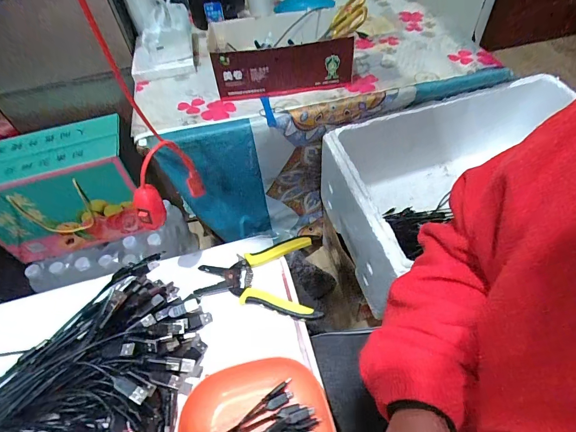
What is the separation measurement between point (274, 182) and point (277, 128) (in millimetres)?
164

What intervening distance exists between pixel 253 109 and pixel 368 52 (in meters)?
0.284

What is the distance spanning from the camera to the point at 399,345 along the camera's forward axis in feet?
0.961

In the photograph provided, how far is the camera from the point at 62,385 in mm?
330

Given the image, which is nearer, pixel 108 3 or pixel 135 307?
pixel 135 307

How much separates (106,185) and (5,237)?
25.4 centimetres

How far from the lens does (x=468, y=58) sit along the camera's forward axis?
697 millimetres

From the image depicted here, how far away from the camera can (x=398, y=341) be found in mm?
298

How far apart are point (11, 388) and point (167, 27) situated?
62.5 centimetres

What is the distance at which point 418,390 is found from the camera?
0.278 m

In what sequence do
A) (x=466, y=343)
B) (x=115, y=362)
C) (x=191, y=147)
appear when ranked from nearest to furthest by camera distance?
1. (x=466, y=343)
2. (x=115, y=362)
3. (x=191, y=147)

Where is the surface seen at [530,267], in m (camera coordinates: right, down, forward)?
(0.165, 0.035, 0.234)

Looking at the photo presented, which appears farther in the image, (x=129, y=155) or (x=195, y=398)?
(x=129, y=155)

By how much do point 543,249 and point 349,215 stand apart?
0.428m

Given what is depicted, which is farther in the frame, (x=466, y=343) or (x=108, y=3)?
(x=108, y=3)

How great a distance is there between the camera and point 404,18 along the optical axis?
0.799 meters

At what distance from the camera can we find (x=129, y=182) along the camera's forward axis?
739 mm

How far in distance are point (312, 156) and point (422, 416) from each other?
1.800 feet

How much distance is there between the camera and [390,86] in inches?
25.68

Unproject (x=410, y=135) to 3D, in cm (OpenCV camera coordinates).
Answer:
(26.5, -17.5, 74.4)

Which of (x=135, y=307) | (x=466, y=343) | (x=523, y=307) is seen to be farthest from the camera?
(x=135, y=307)

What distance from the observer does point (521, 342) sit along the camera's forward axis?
23.6 cm

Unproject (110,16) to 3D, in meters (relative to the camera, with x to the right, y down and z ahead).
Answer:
(-0.332, -0.374, 0.648)
